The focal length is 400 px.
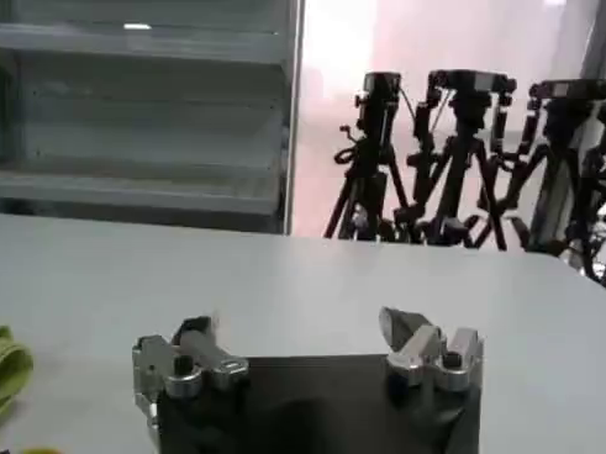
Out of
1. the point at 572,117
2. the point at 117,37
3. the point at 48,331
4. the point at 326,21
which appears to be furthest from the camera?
the point at 326,21

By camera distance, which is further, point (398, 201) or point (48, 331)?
point (398, 201)

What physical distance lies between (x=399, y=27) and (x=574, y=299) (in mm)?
1300

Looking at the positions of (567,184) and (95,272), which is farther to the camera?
(567,184)

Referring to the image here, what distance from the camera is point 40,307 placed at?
35.5 cm

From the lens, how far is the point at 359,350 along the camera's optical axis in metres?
0.334

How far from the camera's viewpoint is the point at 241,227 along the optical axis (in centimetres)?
136.6

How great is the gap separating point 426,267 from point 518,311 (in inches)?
4.89

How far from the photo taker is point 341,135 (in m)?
1.426

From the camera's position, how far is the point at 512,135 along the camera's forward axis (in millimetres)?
1366

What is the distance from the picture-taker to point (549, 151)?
46.96 inches

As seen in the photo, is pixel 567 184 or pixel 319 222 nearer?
pixel 567 184

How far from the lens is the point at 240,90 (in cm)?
127.4

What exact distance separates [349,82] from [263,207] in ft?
2.126

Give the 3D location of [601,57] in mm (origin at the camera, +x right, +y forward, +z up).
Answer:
(1123, 1535, 638)

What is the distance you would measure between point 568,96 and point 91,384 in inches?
50.74

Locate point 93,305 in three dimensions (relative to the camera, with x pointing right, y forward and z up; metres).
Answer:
(-0.195, 0.366, -0.073)

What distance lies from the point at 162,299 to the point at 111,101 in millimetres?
1120

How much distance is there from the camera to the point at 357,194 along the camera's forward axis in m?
1.105

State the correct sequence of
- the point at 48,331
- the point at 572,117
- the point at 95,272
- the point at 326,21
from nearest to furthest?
the point at 48,331 < the point at 95,272 < the point at 572,117 < the point at 326,21

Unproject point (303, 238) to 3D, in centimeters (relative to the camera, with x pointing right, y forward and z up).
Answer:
(-0.1, 57.7, -1.7)

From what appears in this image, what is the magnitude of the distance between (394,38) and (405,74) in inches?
5.23

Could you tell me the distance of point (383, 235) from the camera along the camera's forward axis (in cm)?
110.9
